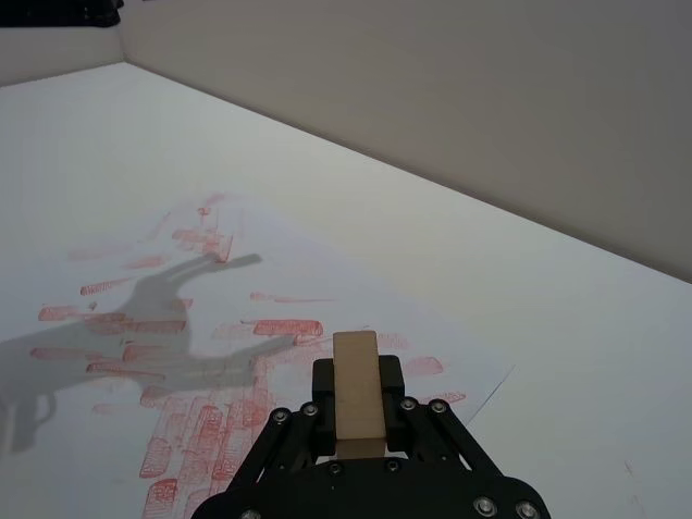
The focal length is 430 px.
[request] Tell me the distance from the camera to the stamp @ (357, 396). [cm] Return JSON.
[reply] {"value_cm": 15}
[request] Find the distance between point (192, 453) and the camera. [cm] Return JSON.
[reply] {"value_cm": 20}
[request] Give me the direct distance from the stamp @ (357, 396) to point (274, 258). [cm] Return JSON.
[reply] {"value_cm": 18}
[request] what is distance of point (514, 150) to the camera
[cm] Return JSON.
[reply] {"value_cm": 35}
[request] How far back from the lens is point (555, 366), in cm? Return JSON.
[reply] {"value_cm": 25}
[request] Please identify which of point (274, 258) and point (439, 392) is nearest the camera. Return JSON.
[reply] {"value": "point (439, 392)"}
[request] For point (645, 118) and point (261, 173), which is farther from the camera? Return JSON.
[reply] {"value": "point (261, 173)"}
